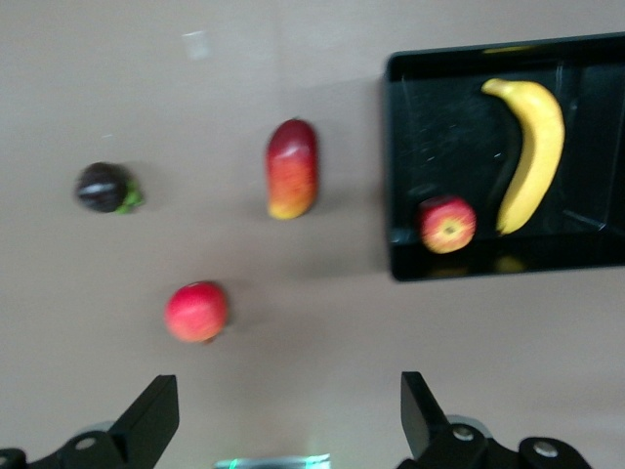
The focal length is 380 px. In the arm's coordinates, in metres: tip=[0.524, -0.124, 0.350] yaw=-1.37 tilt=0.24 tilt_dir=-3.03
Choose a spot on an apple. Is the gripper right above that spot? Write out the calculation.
Apple: pixel (447, 224)
Going straight down, the gripper lands at: (312, 204)
Error right in the picture ≈ 0.161 m
Error up in the picture ≈ -0.018 m
Picture right, in the arm's axes = (cos(yaw), sin(yaw)) = (cos(-1.37), sin(-1.37)) = (0.199, -0.980)
Picture up, in the arm's axes = (-sin(yaw), cos(yaw)) = (0.980, 0.199)
Move = error right * picture right + error up * picture up = 0.161 * (0.199, -0.980) + (-0.018) * (0.980, 0.199) = (0.014, -0.161) m
New position = tip + move = (0.524, -0.124) + (0.014, -0.161) = (0.538, -0.285) m
Distance to move = sqrt(0.014^2 + (-0.161)^2) = 0.162 m
Lined up (within 0.02 m)? 0.162 >= 0.02, so no
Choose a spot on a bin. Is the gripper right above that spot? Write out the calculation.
Bin: pixel (408, 116)
Going straight down, the gripper lands at: (312, 204)
Error right in the picture ≈ 0.121 m
Error up in the picture ≈ 0.103 m
Picture right, in the arm's axes = (cos(yaw), sin(yaw)) = (cos(-1.37), sin(-1.37)) = (0.199, -0.980)
Picture up, in the arm's axes = (-sin(yaw), cos(yaw)) = (0.980, 0.199)
Move = error right * picture right + error up * picture up = 0.121 * (0.199, -0.980) + 0.103 * (0.980, 0.199) = (0.125, -0.098) m
New position = tip + move = (0.524, -0.124) + (0.125, -0.098) = (0.649, -0.222) m
Distance to move = sqrt(0.125^2 + (-0.098)^2) = 0.159 m
Lined up (within 0.02 m)? 0.159 >= 0.02, so no
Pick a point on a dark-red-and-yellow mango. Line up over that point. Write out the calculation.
Dark-red-and-yellow mango: pixel (291, 181)
Going straight down, the gripper lands at: (312, 204)
Error right in the picture ≈ -0.024 m
Error up in the picture ≈ 0.034 m
Picture right, in the arm's axes = (cos(yaw), sin(yaw)) = (cos(-1.37), sin(-1.37)) = (0.199, -0.980)
Picture up, in the arm's axes = (-sin(yaw), cos(yaw)) = (0.980, 0.199)
Move = error right * picture right + error up * picture up = -0.024 * (0.199, -0.980) + 0.034 * (0.980, 0.199) = (0.029, 0.030) m
New position = tip + move = (0.524, -0.124) + (0.029, 0.030) = (0.553, -0.094) m
Distance to move = sqrt(0.029^2 + 0.030^2) = 0.042 m
Lined up before the move (within 0.02 m)? 0.042 >= 0.02, so no
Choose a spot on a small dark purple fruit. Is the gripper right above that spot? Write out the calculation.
Small dark purple fruit: pixel (104, 188)
Going straight down, the gripper lands at: (312, 204)
Error right in the picture ≈ -0.246 m
Error up in the picture ≈ 0.029 m
Picture right, in the arm's axes = (cos(yaw), sin(yaw)) = (cos(-1.37), sin(-1.37)) = (0.199, -0.980)
Picture up, in the arm's axes = (-sin(yaw), cos(yaw)) = (0.980, 0.199)
Move = error right * picture right + error up * picture up = -0.246 * (0.199, -0.980) + 0.029 * (0.980, 0.199) = (-0.021, 0.247) m
New position = tip + move = (0.524, -0.124) + (-0.021, 0.247) = (0.503, 0.123) m
Distance to move = sqrt((-0.021)^2 + 0.247^2) = 0.248 m
Lined up (within 0.02 m)? 0.248 >= 0.02, so no
